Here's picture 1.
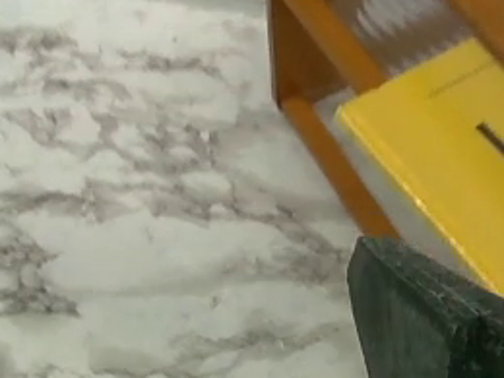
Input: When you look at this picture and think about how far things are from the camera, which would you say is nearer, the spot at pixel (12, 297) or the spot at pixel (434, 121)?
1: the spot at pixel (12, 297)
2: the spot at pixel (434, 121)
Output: 2
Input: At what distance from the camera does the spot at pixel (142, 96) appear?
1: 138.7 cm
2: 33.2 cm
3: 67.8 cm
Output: 3
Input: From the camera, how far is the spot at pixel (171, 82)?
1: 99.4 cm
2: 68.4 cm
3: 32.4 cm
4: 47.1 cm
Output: 2
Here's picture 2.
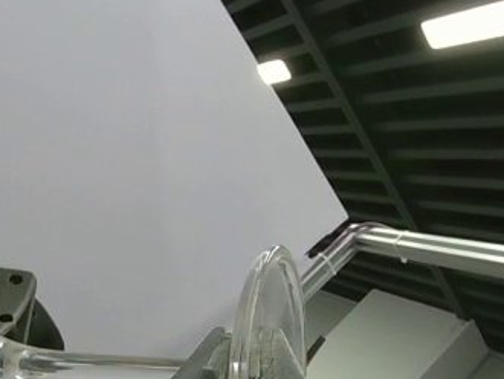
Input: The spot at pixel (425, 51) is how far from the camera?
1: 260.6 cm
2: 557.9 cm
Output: 1
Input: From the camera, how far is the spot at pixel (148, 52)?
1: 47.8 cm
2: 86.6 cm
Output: 2
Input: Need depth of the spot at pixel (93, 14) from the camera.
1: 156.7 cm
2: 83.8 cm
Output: 2
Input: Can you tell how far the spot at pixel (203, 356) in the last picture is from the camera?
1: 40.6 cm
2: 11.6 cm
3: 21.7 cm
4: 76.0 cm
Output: 2
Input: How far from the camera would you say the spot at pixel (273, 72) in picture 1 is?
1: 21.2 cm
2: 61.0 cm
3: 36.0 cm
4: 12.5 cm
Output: 2
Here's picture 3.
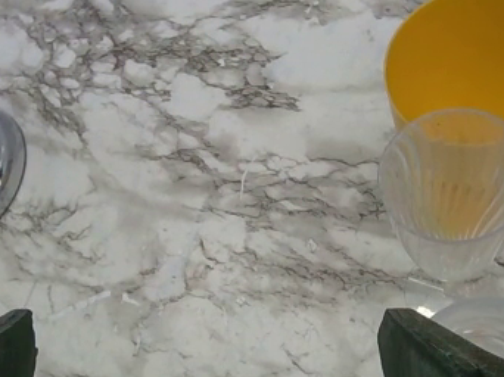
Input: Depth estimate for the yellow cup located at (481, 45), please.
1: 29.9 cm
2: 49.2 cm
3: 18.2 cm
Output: 1
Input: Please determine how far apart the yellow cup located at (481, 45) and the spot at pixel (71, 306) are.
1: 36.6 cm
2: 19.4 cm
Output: 1
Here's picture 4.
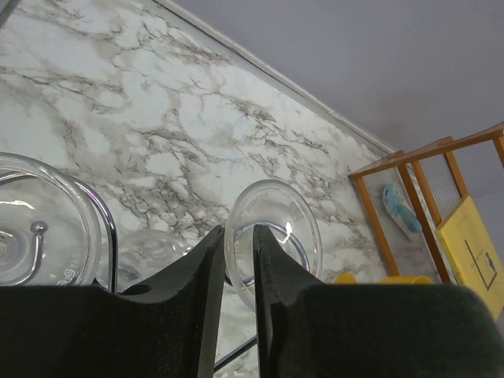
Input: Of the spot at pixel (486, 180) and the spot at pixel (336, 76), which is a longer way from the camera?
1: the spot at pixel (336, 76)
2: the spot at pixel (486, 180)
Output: 2
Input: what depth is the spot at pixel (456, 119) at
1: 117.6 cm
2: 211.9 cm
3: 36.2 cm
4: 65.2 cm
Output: 4
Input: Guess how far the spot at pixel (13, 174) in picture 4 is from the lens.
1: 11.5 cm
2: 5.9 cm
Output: 1
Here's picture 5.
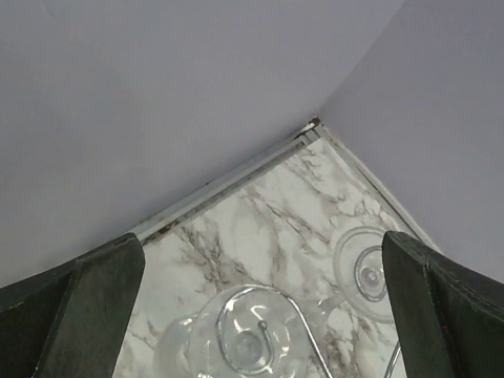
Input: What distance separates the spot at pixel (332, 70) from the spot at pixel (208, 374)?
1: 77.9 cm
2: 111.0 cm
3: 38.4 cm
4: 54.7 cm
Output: 4
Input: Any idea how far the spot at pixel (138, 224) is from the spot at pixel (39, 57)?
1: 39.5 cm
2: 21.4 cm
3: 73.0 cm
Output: 1
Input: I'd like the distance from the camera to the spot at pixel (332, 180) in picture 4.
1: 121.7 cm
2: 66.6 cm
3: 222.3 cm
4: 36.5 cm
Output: 2
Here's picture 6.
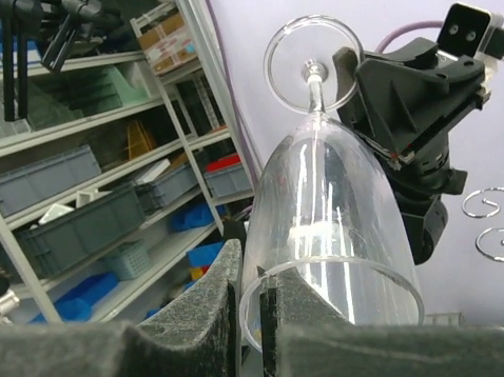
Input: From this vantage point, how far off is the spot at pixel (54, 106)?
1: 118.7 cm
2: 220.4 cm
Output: 2
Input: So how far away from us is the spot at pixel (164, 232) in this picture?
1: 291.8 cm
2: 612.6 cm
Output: 1
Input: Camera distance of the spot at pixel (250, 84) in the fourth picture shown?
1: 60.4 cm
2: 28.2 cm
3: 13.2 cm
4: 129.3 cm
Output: 1
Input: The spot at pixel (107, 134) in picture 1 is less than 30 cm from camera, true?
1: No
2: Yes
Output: 1
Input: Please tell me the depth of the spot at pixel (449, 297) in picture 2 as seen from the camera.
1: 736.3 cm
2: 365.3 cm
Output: 2
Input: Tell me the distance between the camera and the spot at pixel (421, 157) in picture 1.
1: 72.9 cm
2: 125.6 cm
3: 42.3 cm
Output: 3
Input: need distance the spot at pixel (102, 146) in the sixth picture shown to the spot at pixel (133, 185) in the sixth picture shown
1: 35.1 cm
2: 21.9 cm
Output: 1
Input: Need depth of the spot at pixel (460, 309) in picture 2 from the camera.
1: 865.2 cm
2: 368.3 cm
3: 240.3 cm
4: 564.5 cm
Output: 2
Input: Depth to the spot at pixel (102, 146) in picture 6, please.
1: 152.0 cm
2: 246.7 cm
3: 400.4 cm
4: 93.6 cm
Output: 2
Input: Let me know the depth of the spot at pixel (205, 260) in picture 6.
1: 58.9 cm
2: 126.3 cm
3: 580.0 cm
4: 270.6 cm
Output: 4
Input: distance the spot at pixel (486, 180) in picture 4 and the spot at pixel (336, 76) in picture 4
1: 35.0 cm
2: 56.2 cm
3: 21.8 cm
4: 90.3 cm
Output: 2
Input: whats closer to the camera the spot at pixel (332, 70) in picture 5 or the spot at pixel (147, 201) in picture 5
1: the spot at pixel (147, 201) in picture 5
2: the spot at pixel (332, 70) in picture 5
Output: 1
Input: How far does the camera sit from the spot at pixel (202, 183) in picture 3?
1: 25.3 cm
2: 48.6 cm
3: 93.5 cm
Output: 2
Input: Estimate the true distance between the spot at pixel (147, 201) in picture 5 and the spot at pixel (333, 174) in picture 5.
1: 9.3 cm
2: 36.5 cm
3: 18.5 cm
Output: 2
